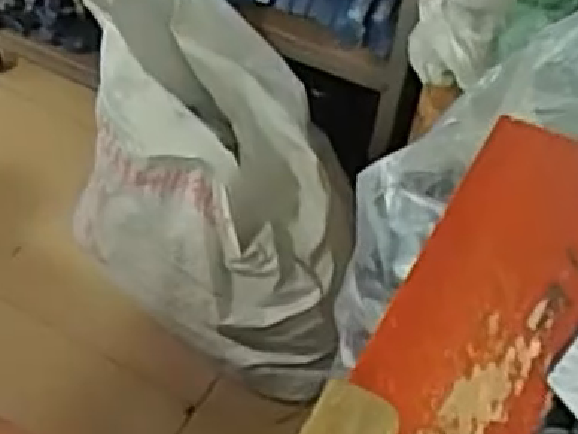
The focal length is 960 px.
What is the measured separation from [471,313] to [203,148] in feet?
3.033

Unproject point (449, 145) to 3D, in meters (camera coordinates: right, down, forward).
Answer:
(0.142, -0.065, 0.887)

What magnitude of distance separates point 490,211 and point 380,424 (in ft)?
0.716

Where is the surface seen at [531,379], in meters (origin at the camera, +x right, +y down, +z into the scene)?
(0.139, 0.093, 0.587)

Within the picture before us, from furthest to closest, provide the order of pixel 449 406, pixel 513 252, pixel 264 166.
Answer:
1. pixel 264 166
2. pixel 513 252
3. pixel 449 406

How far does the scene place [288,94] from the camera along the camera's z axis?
1770mm

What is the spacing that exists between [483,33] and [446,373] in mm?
888

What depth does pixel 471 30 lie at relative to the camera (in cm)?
137.8

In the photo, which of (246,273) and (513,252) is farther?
(246,273)

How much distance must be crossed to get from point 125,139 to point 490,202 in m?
0.902

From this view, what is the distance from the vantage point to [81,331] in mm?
1864

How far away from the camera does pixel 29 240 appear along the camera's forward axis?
1.899 m

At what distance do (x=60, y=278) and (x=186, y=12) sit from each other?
0.581 metres

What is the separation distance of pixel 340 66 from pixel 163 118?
0.402 m

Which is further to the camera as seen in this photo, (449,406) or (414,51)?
(414,51)

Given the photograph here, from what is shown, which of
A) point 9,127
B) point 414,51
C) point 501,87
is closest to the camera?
point 501,87

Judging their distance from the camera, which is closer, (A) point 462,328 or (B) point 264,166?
(A) point 462,328

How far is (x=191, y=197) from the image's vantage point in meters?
1.488

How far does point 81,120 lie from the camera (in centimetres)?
206.8

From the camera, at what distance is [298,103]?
178.2 cm

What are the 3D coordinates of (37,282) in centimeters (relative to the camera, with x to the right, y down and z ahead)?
(-50.0, 13.2, 188.7)

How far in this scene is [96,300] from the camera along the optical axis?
1.855 meters

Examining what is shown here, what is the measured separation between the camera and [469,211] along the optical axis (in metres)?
0.675
